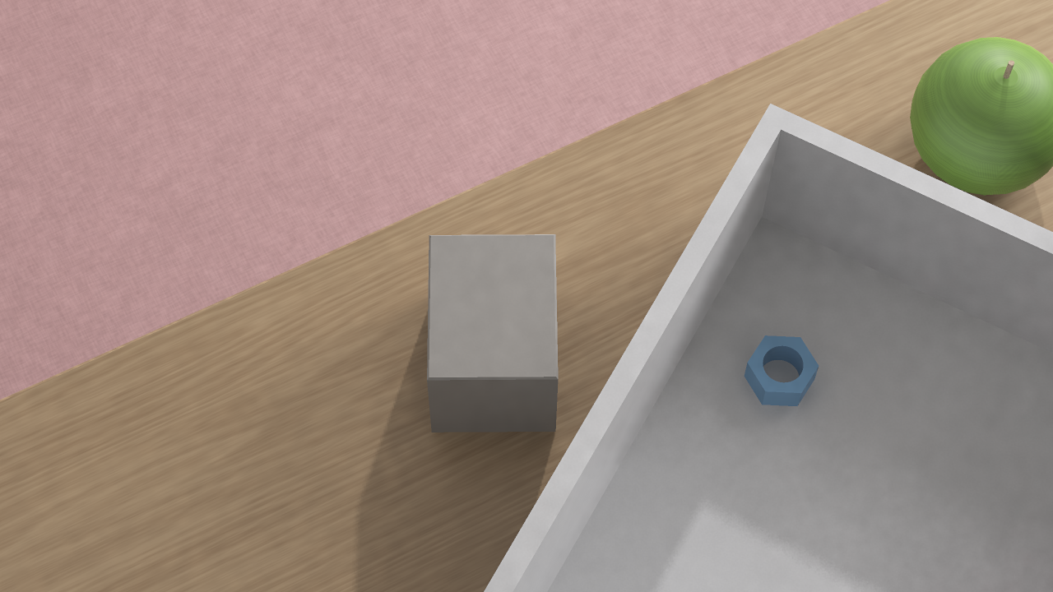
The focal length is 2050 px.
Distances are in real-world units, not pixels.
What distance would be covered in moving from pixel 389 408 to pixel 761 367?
155 millimetres

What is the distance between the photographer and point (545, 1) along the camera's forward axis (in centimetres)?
209.0

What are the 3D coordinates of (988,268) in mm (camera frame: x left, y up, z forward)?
(-189, 11, 838)

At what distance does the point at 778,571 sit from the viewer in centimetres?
82.1

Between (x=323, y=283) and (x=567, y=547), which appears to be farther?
(x=323, y=283)

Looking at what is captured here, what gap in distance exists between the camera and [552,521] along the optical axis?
753mm

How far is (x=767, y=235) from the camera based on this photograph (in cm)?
89.1

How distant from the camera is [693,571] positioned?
0.820m

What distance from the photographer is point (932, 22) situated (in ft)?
3.105

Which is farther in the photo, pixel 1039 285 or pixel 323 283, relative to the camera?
pixel 323 283

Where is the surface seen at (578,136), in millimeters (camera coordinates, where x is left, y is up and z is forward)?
(-51, 157, 2016)

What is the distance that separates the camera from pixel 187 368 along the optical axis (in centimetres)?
86.3

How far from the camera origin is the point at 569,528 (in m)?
0.795

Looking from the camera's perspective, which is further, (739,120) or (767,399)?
(739,120)

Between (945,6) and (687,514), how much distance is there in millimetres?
284

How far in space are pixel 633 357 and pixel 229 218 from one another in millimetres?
1236

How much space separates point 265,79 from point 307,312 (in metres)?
1.202
